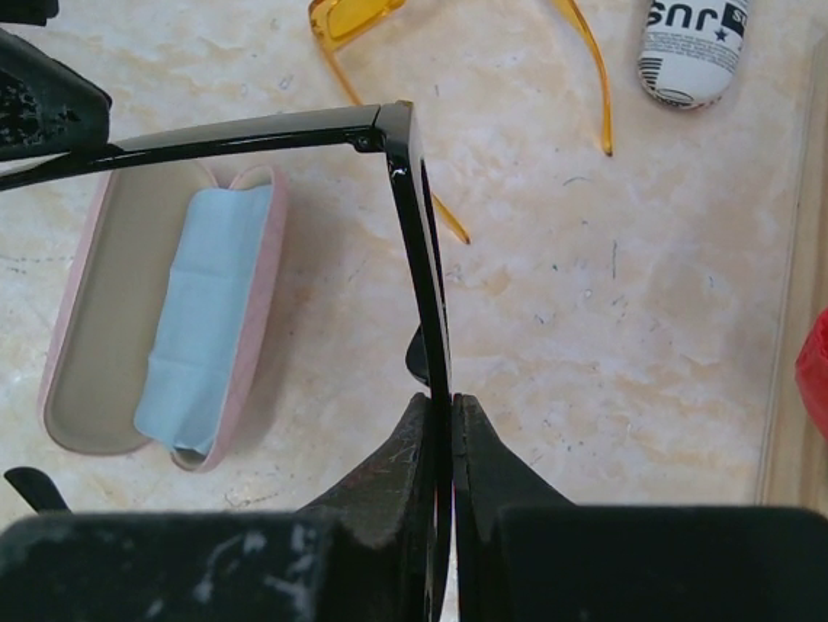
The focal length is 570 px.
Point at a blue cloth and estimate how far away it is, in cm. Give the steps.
Location: (192, 358)
Edges: (171, 446), (232, 190)
Span in pixels = √((232 - 171)² + (446 - 190)²) = 263 px
True span ≈ 14.0 cm
Distance = focal length × true span / span in pixels = 570 × 14.0 / 263 = 30.3 cm
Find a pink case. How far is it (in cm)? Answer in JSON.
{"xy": [118, 279], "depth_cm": 28.1}
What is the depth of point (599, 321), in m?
0.349
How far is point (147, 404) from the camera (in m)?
0.298
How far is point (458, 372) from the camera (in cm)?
33.3
